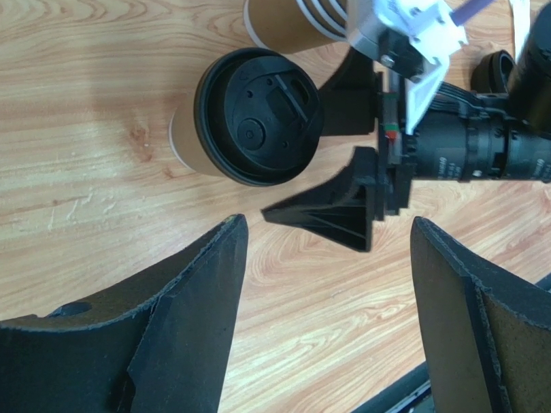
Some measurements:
The arm's lateral step to align the jaws with the cup at (258, 118) is 4.4 centimeters to the left.
